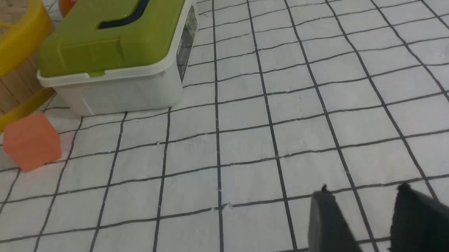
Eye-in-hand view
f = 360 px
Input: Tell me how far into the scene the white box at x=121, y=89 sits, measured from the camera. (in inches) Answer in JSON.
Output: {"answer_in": 13.9}
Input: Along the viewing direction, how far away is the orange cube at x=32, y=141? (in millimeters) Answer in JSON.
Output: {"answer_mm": 331}
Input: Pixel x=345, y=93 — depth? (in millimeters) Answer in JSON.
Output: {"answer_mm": 341}
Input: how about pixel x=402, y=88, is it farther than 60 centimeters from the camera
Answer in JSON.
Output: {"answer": false}
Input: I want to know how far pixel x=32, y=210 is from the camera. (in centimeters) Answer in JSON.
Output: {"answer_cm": 32.3}
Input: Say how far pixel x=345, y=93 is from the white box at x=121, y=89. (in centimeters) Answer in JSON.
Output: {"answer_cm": 21.7}
